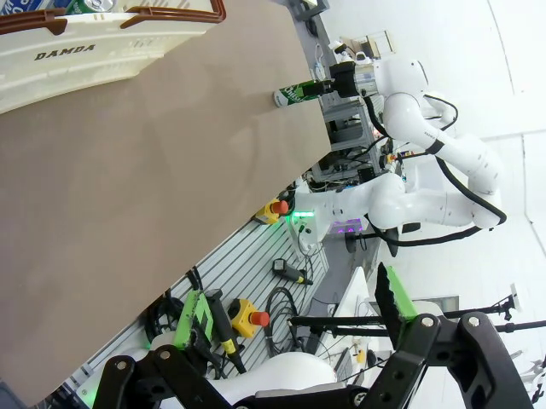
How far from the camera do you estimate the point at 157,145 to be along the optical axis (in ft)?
1.586

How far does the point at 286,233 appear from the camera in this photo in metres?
1.087

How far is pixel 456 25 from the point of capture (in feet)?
10.484

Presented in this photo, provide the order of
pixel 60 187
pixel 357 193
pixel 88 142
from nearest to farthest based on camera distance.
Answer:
1. pixel 60 187
2. pixel 88 142
3. pixel 357 193

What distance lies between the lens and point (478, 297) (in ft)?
9.825

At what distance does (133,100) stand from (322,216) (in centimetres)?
76.9

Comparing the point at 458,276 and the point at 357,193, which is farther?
the point at 458,276

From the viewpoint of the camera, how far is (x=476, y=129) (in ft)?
12.240

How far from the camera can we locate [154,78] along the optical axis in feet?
1.576

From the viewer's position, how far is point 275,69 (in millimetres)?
863

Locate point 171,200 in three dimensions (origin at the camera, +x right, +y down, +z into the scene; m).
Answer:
(-0.183, -0.030, 0.503)

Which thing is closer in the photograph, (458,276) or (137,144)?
(137,144)

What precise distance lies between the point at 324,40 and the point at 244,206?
479.5 centimetres

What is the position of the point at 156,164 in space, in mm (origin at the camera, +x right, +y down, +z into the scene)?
(-203, -90, 480)

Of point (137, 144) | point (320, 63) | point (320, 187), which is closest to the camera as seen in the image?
point (137, 144)

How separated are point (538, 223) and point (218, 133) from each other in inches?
188.74

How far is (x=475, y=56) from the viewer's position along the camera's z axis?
3.269 meters

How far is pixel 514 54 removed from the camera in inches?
114.40

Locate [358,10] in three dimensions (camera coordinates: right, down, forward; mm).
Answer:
(1218, -3161, 3850)

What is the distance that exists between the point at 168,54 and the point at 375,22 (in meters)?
4.535

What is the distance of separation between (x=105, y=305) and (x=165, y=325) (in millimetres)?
235

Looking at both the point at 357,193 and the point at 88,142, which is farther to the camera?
the point at 357,193

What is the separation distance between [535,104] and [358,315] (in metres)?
4.169
